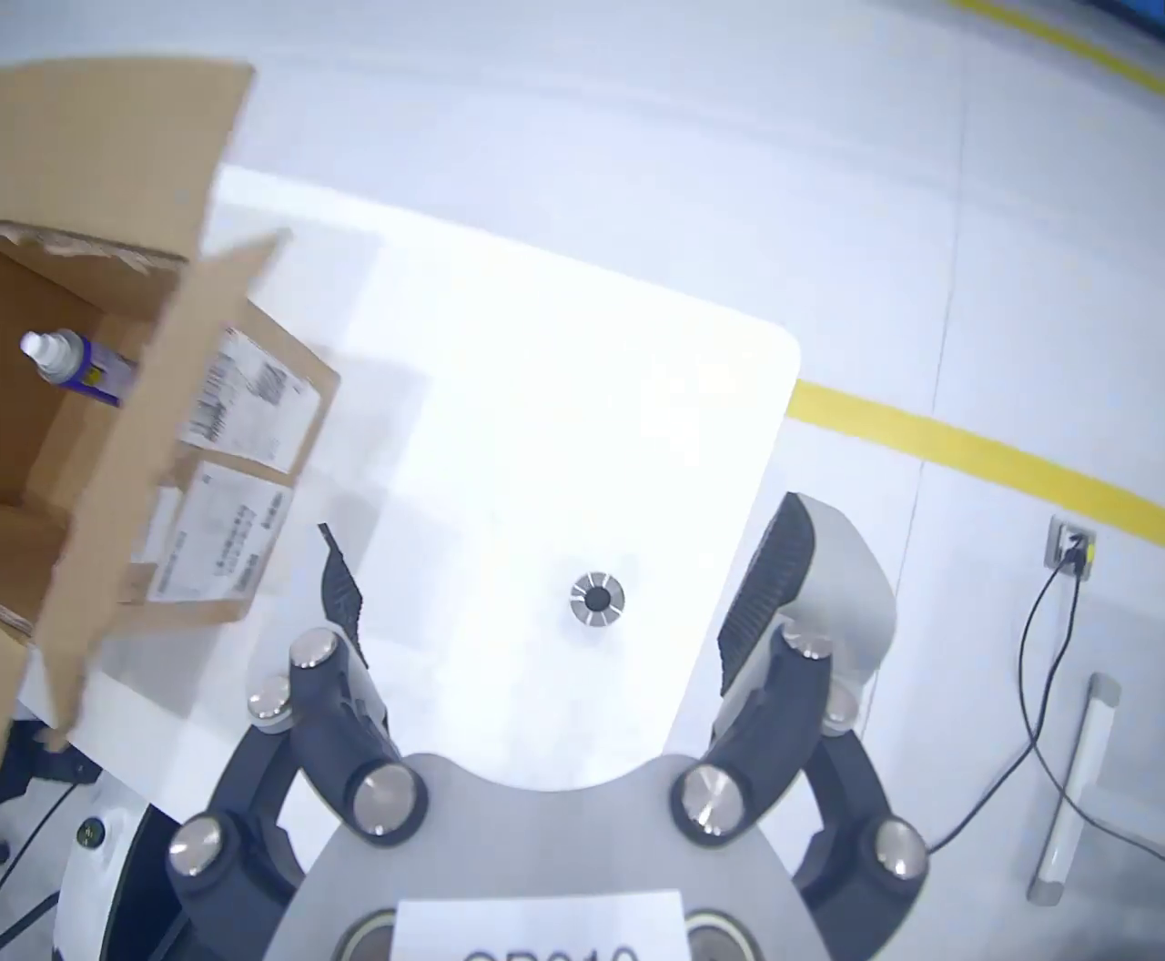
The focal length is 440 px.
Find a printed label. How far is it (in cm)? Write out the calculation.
Position in the image: (252, 409)
Opposite edges: (235, 454), (275, 358)
Size in the image = √((275 - 235)² + (454 - 358)²) = 104 px
Physical size ≈ 7.5 cm
Distance = focal length · physical size / size in the image = 440 · 7.5 / 104 = 31.7 cm
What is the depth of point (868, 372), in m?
0.972
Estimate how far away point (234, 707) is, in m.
0.351
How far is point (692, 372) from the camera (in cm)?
37.6
